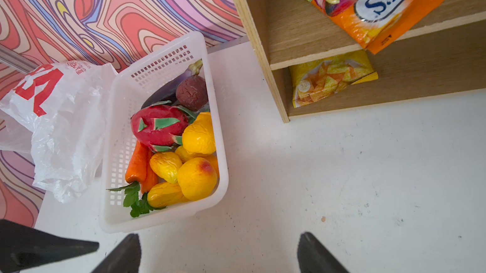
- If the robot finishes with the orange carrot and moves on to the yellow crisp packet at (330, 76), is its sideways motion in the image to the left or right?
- Right
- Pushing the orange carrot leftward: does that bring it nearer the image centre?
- No
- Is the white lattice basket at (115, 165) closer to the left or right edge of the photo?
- Left
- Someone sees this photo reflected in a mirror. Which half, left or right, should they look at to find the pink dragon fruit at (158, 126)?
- Right
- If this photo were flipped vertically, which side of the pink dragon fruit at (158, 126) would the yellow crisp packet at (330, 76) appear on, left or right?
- Right
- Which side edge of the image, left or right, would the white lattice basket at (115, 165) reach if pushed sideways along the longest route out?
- Right
